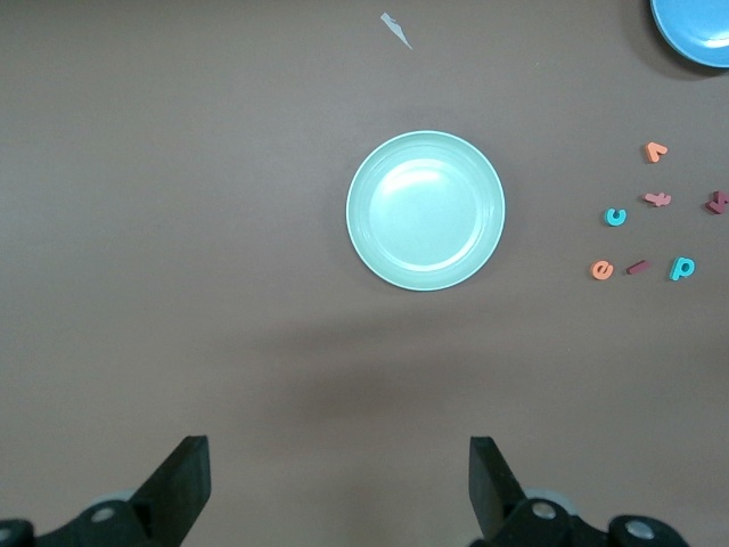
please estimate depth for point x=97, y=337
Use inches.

23.4 inches

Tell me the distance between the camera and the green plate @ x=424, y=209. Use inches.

22.4 inches

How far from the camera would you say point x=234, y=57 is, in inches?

21.6 inches

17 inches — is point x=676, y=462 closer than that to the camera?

no

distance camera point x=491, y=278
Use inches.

23.1 inches

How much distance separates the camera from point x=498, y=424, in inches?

24.0 inches

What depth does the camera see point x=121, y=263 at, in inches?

22.9 inches

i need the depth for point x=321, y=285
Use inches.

23.1 inches

